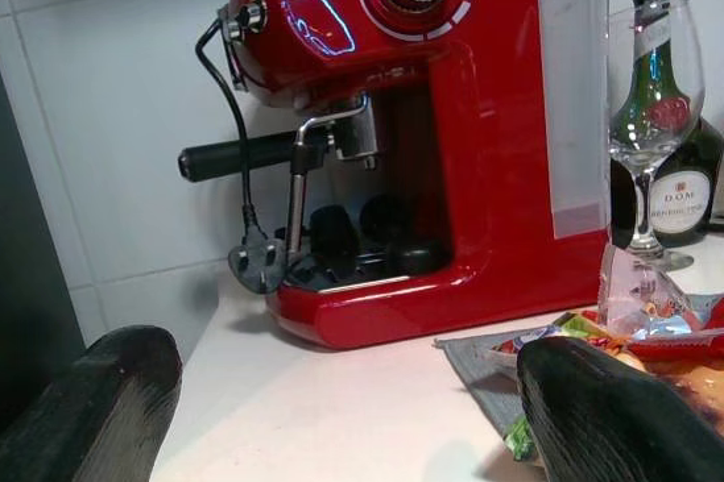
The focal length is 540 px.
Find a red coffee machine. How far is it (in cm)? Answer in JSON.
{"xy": [462, 87], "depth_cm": 34.0}
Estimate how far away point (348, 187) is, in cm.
57.3
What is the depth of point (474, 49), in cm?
33.2
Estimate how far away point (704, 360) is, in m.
0.182
